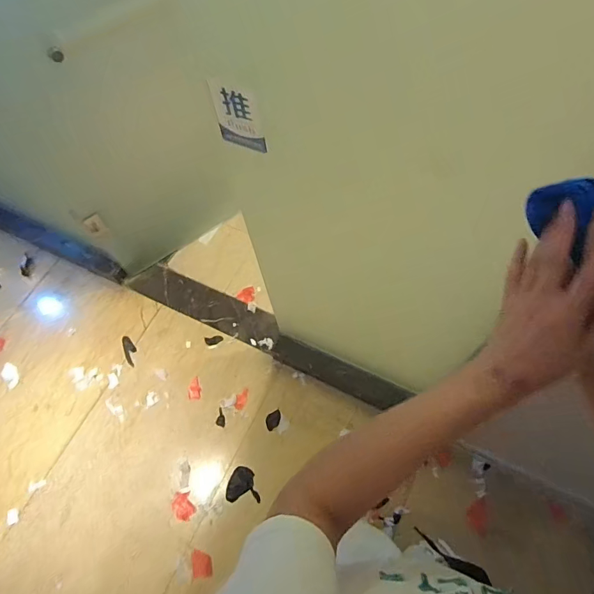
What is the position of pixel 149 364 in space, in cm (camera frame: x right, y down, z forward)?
(-55.2, 25.2, 150.7)

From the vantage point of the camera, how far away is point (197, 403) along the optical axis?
1428 millimetres

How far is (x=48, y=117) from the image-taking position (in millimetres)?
1293

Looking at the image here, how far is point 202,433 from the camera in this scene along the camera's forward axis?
1.385 meters

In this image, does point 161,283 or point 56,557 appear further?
point 161,283

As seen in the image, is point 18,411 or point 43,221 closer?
point 18,411

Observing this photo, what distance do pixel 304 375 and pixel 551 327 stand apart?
1152 mm

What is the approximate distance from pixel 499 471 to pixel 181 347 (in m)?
1.155

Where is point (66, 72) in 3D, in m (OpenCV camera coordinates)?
(-0.732, -0.711, 1.278)

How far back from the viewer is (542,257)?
33.3cm

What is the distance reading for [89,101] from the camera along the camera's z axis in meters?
1.352

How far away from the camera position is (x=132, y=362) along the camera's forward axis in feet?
4.955

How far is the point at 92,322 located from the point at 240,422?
2.374 ft

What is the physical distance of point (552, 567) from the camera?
111.4 centimetres

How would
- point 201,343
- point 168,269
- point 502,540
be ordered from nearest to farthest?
point 502,540 < point 201,343 < point 168,269

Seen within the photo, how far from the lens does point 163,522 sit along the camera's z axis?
49.50 inches

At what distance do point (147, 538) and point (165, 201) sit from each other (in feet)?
3.944

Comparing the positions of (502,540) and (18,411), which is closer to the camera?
(502,540)

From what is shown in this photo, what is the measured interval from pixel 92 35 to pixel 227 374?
1.208 m

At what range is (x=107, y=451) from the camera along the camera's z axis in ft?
4.504

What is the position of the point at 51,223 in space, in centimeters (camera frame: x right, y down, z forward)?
(-100.3, -30.1, 164.7)

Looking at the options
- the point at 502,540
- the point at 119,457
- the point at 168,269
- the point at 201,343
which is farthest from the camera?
the point at 168,269

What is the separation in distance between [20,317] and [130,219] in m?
0.608
